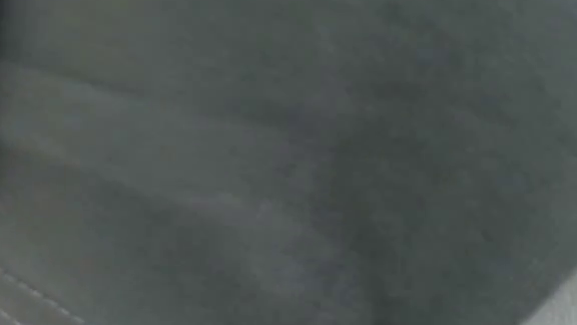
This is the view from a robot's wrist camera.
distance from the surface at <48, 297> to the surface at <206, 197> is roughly 3cm
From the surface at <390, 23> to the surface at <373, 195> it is 2cm.
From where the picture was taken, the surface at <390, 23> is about 11cm away.
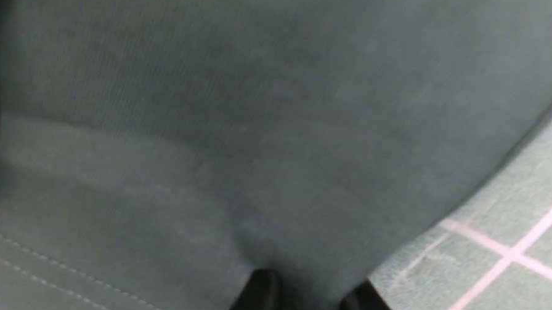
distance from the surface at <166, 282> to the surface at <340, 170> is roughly 5cm
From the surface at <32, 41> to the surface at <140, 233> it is 4cm.
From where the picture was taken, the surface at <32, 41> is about 10cm away.
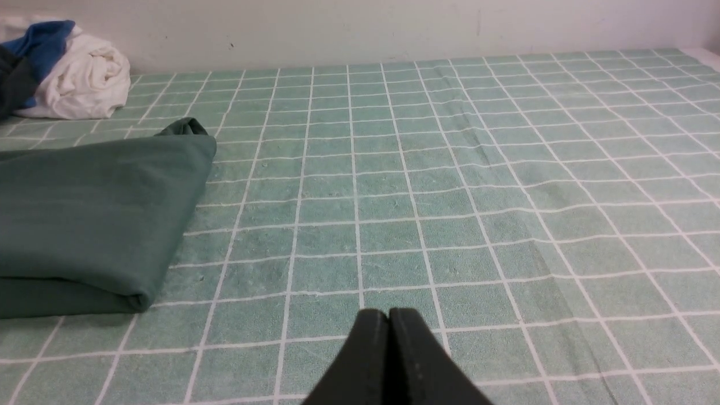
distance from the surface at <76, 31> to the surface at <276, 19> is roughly 26cm
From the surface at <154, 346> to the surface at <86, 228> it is 10cm.
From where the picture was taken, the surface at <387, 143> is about 53cm away.
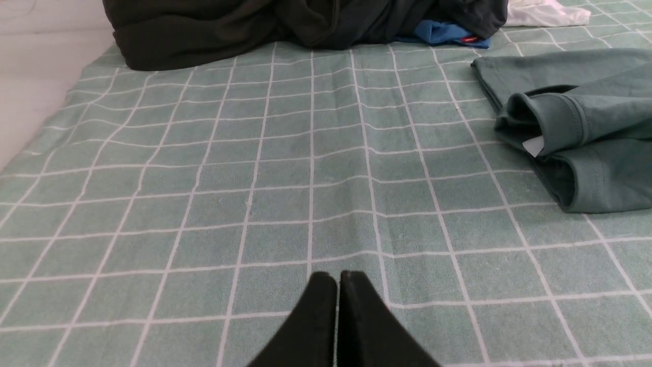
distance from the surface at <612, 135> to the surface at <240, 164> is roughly 28cm
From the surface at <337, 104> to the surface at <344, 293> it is 37cm.
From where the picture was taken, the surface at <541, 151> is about 32cm away.
